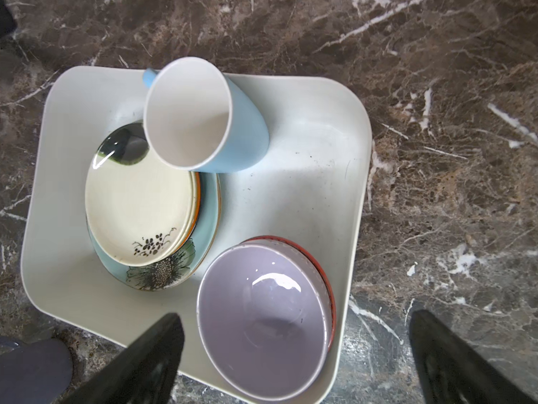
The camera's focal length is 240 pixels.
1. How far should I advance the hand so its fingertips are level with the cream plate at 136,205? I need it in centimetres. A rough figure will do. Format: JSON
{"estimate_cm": 19}
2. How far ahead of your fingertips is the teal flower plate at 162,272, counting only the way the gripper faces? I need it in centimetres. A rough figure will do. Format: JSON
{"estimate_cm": 16}
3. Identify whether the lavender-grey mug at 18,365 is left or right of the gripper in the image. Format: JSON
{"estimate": "left"}
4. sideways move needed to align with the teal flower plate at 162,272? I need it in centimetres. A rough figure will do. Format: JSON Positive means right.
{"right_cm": -16}
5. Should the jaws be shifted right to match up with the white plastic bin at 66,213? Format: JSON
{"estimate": false}
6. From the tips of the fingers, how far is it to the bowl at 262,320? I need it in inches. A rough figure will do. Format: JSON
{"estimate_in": 6}
